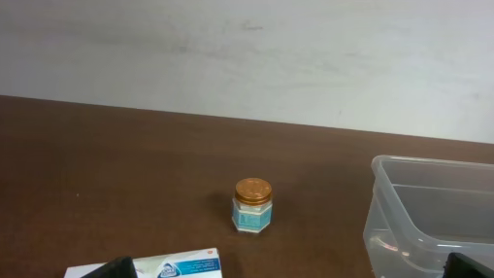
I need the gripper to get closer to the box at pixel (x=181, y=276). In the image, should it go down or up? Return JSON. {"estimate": "down"}
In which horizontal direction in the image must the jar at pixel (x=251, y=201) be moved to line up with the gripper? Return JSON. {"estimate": "right"}
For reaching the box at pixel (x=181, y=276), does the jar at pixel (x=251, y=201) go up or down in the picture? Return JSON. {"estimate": "down"}
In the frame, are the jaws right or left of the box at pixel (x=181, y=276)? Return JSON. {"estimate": "right"}
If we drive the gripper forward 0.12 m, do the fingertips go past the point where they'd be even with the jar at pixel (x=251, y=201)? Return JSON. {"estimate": false}
